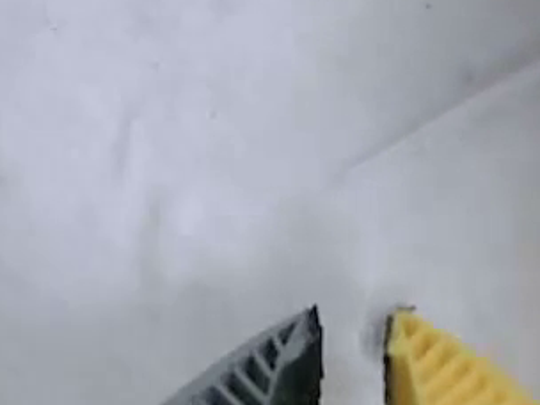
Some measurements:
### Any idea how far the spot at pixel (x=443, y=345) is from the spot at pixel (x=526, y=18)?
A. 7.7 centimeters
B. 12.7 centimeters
A

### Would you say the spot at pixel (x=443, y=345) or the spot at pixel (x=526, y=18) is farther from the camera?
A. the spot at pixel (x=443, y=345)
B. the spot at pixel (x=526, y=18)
B

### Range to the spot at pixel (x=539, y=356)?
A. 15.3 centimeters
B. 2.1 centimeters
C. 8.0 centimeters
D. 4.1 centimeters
A

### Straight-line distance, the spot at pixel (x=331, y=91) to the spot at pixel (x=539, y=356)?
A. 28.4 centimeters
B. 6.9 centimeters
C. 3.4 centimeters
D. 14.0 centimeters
B

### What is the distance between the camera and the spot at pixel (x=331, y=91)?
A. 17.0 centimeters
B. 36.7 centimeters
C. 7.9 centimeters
A

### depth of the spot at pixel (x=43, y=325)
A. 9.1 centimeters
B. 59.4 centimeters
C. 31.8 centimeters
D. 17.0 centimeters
D

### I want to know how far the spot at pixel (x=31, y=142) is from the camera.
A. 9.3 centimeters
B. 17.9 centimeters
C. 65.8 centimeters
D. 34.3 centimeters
B

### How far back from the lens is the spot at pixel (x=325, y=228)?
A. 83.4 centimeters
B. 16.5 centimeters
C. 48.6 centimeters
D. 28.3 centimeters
B

